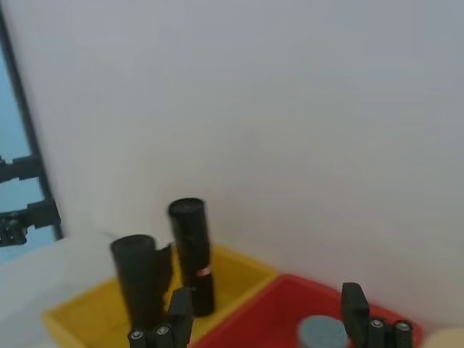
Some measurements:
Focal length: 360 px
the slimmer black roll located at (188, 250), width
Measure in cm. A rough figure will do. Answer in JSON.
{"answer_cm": 4}
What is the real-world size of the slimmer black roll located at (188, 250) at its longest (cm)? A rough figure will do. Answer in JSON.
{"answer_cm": 16}
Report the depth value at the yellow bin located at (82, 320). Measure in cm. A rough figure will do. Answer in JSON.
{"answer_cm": 44}
